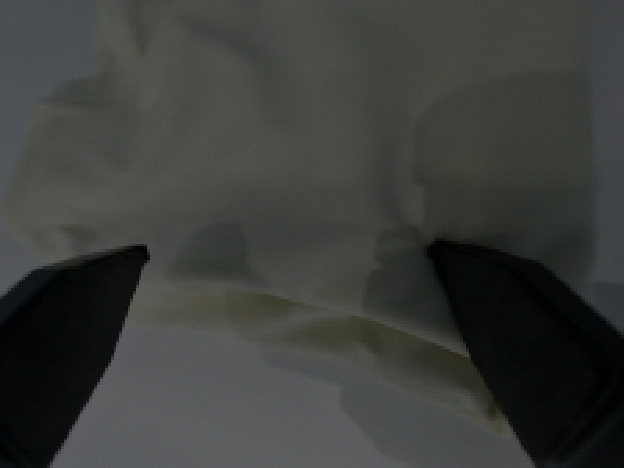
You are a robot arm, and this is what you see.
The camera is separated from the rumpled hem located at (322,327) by 10.0 centimeters.
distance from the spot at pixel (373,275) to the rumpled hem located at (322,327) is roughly 2.5 centimeters
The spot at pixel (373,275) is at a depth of 9.4 centimeters.
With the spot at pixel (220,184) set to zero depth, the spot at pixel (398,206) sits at -2.3 centimeters.
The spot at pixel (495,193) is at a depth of 8.7 centimeters.
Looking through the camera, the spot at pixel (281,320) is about 10.6 centimeters away.
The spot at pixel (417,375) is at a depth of 8.6 centimeters.
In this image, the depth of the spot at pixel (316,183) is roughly 10.3 centimeters.
